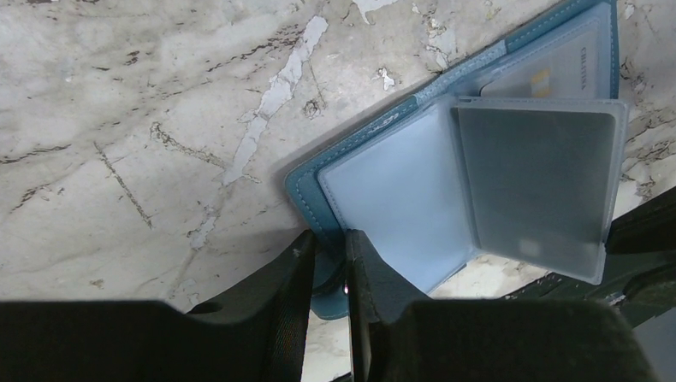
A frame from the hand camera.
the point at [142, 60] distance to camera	105 mm
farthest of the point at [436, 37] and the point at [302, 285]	the point at [436, 37]
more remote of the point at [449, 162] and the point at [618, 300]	the point at [618, 300]
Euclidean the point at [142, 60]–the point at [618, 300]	352 mm
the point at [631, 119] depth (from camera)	199 mm
